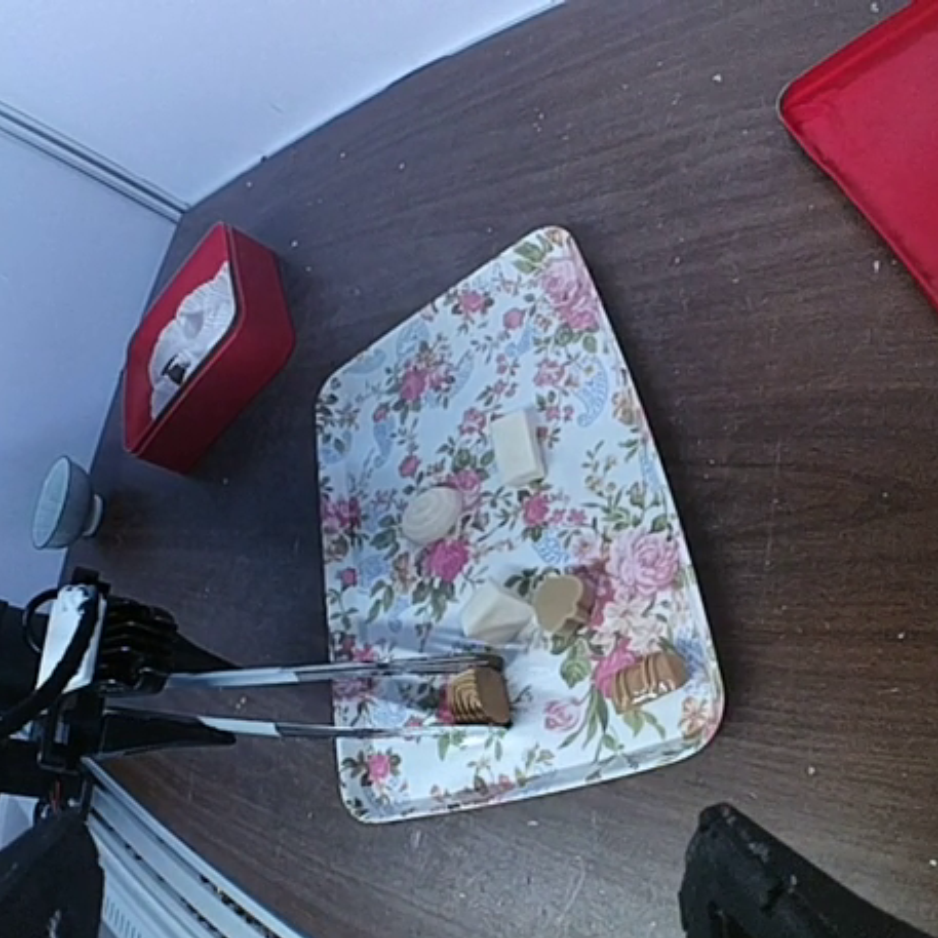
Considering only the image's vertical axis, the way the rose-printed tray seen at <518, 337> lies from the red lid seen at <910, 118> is down.
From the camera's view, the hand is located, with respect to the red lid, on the left.
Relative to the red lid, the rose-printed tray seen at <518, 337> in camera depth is farther.
